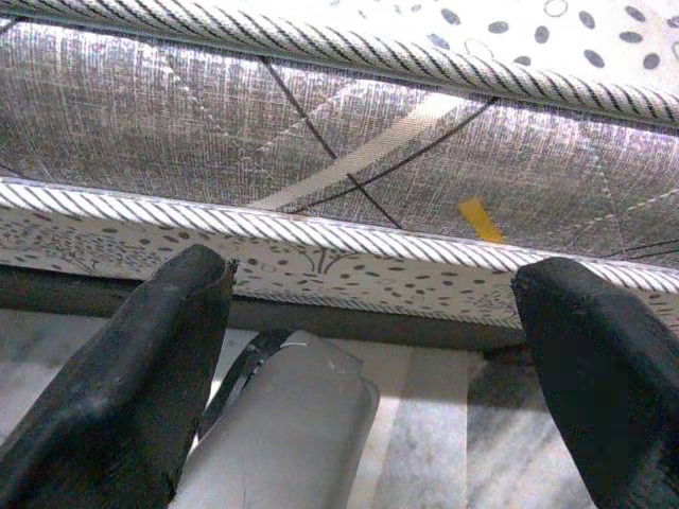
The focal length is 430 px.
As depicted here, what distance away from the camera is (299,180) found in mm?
155

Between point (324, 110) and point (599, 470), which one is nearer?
point (599, 470)

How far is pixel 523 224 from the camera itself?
0.17 metres

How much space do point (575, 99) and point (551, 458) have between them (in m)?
0.52

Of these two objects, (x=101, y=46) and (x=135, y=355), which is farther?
(x=101, y=46)

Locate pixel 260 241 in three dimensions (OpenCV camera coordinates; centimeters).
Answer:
(-3.3, -0.4, 17.8)

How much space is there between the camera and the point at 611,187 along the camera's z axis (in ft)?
0.49

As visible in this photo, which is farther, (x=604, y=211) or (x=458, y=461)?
(x=458, y=461)

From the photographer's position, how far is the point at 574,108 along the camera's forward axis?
136mm

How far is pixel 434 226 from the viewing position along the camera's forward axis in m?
0.17

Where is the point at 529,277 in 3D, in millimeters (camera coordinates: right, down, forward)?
(41, 6, 94)

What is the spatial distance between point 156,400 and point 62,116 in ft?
0.37

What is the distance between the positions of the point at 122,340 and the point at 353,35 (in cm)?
10.1

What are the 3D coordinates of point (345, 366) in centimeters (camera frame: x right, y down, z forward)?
(0.3, 6.4, 24.0)

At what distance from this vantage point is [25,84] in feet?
0.43

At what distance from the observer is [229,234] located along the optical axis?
0.17 metres

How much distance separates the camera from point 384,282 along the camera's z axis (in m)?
0.22

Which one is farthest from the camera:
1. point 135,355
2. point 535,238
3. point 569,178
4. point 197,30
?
point 535,238

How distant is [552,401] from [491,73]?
9.1cm

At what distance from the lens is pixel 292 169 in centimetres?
15.0

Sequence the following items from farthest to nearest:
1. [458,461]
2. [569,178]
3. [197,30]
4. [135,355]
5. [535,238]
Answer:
1. [458,461]
2. [535,238]
3. [569,178]
4. [197,30]
5. [135,355]

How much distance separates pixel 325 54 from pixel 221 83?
0.03 m

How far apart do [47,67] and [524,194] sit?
158 millimetres
